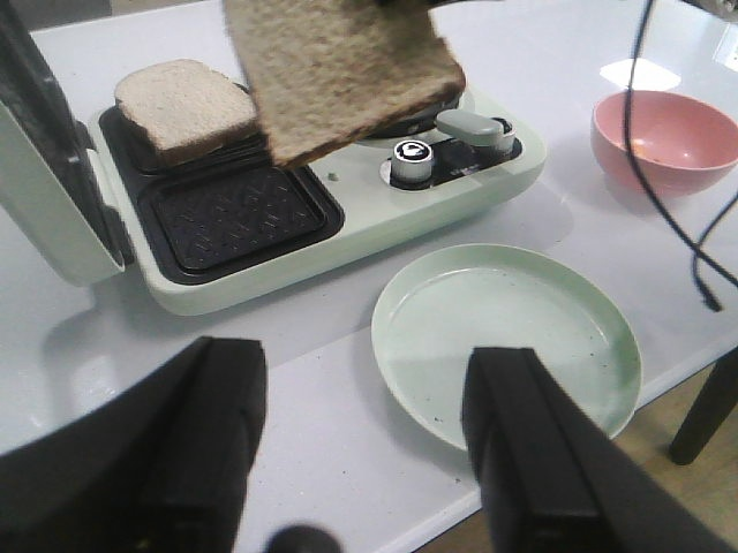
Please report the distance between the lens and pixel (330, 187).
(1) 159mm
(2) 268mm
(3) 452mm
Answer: 3
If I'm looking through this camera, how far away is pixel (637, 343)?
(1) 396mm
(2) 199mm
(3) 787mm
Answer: 1
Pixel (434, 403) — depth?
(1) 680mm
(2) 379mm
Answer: 2
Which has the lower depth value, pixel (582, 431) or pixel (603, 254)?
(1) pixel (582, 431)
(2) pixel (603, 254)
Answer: 1
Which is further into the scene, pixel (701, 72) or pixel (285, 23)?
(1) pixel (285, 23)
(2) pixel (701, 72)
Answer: 2
